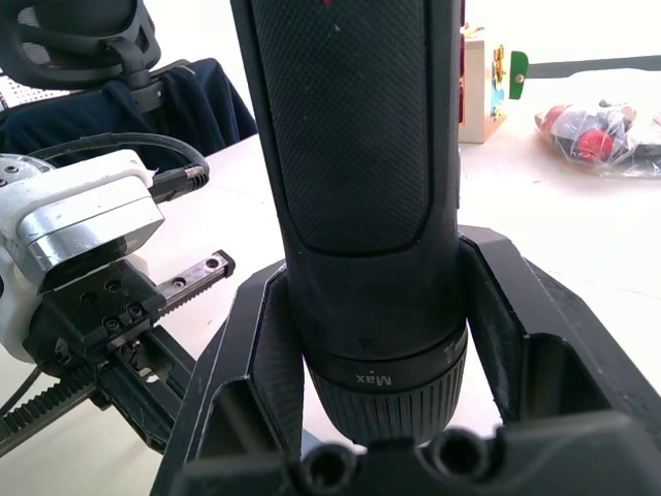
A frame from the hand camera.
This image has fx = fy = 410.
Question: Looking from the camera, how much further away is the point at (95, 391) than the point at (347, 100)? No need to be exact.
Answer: about 9 centimeters

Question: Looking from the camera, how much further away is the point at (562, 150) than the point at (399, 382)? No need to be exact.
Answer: about 34 centimeters

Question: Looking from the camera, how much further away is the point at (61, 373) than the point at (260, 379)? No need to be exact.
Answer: about 11 centimeters

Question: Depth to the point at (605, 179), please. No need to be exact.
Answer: about 40 centimeters

